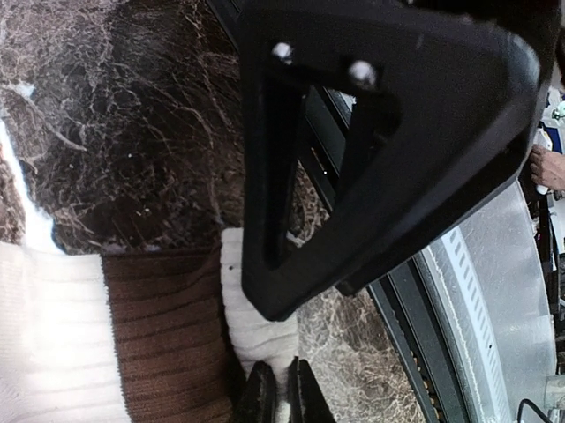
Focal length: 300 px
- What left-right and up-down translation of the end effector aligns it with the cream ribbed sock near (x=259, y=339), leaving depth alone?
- Left 0.7 cm; up 1.8 cm.
